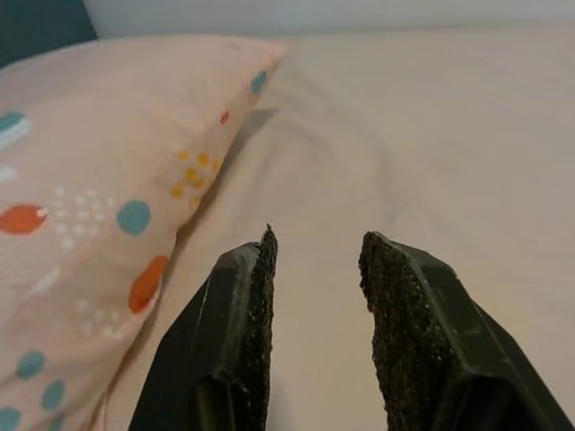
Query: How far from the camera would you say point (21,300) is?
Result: Approx. 221 millimeters.
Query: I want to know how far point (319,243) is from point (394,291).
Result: Approx. 309 millimeters.
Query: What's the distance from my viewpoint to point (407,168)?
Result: Approx. 467 millimeters.
